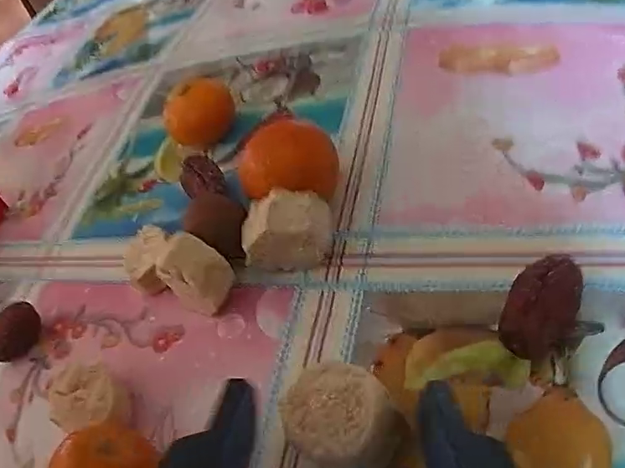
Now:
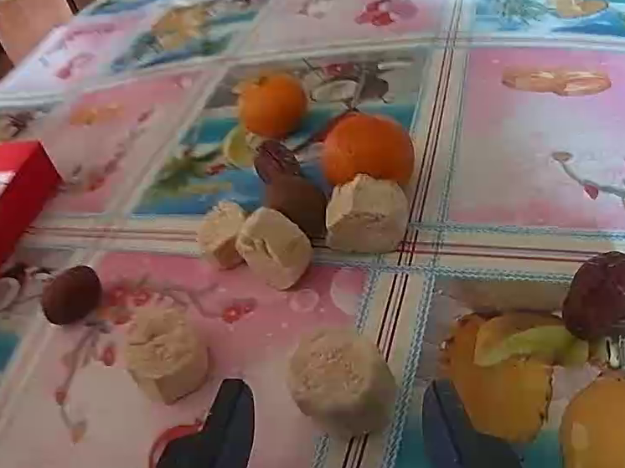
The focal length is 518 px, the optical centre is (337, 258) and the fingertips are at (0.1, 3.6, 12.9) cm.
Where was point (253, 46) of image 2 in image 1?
[189, 46]
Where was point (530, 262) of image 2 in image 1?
[467, 269]
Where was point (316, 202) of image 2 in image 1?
[234, 221]
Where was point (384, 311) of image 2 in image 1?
[309, 334]
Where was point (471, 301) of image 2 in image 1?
[401, 318]
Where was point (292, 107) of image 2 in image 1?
[218, 115]
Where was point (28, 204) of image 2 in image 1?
out of view
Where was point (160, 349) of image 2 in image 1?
[79, 403]
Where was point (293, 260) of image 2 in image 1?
[212, 287]
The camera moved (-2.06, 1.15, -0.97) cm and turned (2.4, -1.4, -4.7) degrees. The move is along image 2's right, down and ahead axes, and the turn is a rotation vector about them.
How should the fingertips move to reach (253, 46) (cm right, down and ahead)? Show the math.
In image 1: (189, 46)
Lens distortion: too large to triangulate
Depth by eye ≈ 31.0 cm
Right of the camera ≈ -5.4 cm
Down from the camera ≈ -13.7 cm
From the fingertips = (right, down, depth) − fingertips = (-5.4, -13.7, 31.0) − (0.1, 3.6, 12.9) = (-5.5, -17.3, 18.1) cm
If I closed now, would that point be between the fingertips? no
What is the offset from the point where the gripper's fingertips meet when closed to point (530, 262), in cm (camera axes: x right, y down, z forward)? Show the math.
In image 1: (467, 269)
Lens distortion: too large to triangulate
Depth by eye ≈ 15.6 cm
Right of the camera ≈ 6.1 cm
Down from the camera ≈ 0.1 cm
From the fingertips = (right, down, depth) − fingertips = (6.1, 0.1, 15.6) − (0.1, 3.6, 12.9) = (6.0, -3.5, 2.7) cm
If I closed now, would that point be between the fingertips? no
